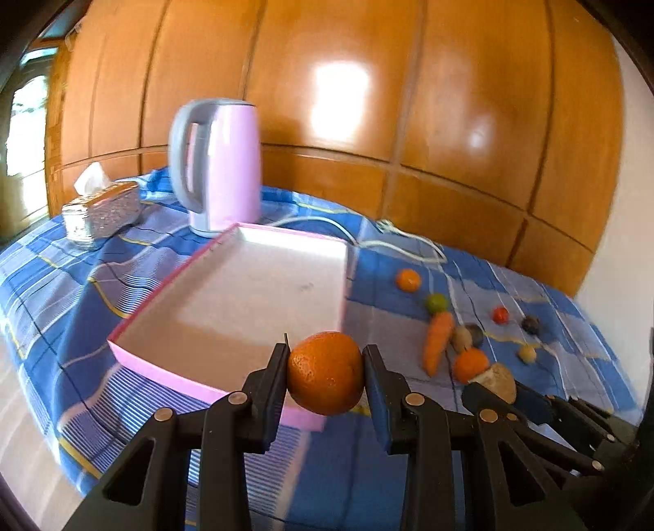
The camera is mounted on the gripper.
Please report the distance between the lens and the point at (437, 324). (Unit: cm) 26.7 centimetres.
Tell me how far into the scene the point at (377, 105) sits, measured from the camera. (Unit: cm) I'd say 44.3 centimetres.
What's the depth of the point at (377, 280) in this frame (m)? 0.370 metres from the camera.
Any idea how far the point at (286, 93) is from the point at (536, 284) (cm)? Estimated: 79.4 centimetres.
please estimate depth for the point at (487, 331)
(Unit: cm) The camera is 30.6 centimetres from the point at (487, 331).
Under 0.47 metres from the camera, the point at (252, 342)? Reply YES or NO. YES
